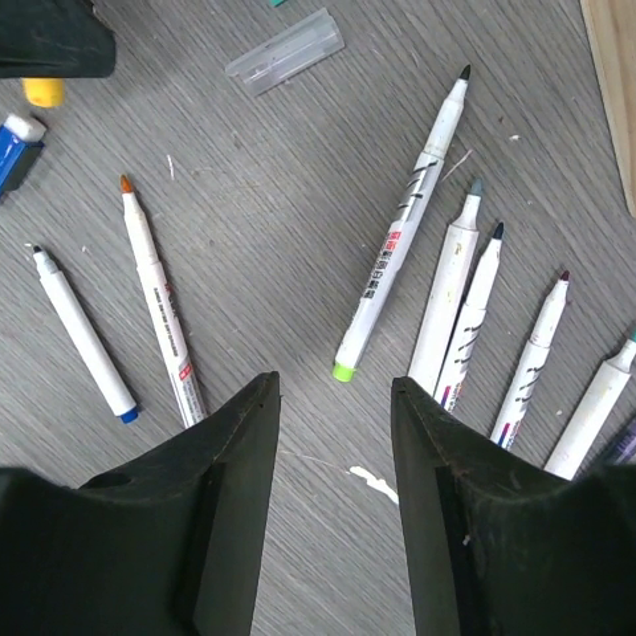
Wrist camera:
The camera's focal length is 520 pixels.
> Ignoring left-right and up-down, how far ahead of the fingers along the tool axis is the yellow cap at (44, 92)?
That'd be 8 cm.
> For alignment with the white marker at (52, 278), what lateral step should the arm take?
12 cm left to line up with the white marker at (52, 278).
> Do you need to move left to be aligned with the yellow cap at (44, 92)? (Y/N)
Y.
